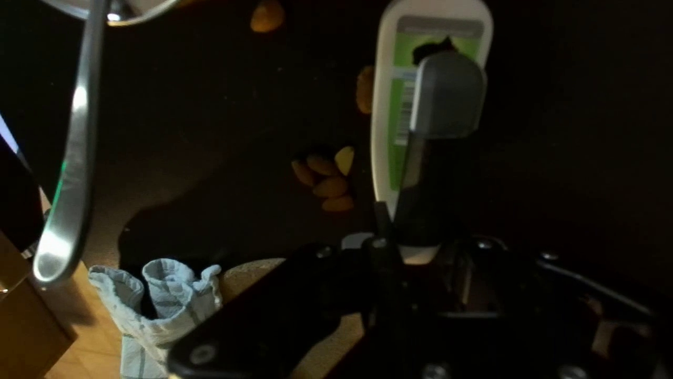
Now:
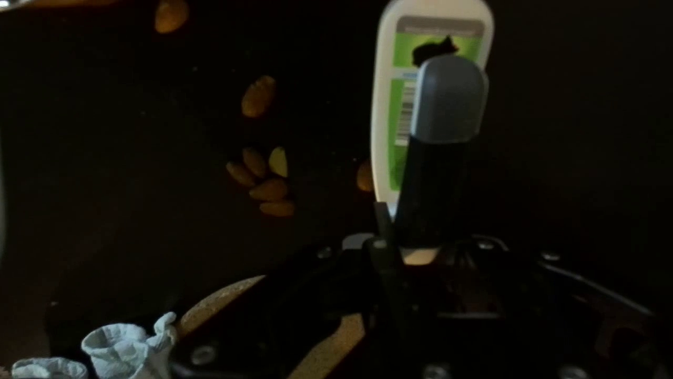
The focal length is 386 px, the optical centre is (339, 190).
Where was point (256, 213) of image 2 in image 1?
[307, 207]
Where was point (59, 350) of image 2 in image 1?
[126, 265]
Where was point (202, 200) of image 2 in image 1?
[262, 184]
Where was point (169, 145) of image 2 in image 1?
[242, 131]
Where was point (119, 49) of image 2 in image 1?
[215, 38]
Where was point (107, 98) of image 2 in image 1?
[197, 79]
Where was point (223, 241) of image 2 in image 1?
[273, 222]
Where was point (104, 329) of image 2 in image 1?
[162, 261]
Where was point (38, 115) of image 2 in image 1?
[137, 79]
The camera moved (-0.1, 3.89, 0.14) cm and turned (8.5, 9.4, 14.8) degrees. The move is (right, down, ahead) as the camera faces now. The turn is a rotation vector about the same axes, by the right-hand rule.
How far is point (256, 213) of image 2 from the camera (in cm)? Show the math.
Match in image 1: (307, 207)
Lens distortion: small
Without the rotation = (307, 207) rotated by (-8.5, -9.4, -14.8) degrees = (254, 282)
Shift in y = 282 - 213 = 69 px
Pixels from centre = 282 - 190 = 92 px
Depth = (focal length · move down - pixels from centre · move ahead) / shift = (386 · 3.89 - 92 · 0.14) / 69 = (1501.54 - 12.88) / 69 = 1488.66 / 69 = 21.6 cm
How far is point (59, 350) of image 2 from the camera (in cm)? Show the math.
Match in image 1: (126, 265)
Lens distortion: small
Without the rotation = (126, 265) rotated by (-8.5, -9.4, -14.8) degrees = (60, 410)
Shift in y = 410 - 350 = 60 px
Pixels from centre = 410 - 190 = 220 px
Depth = (focal length · move down - pixels from centre · move ahead) / shift = (386 · 3.89 - 220 · 0.14) / 60 = (1501.54 - 30.8) / 60 = 1470.74 / 60 = 24.5 cm
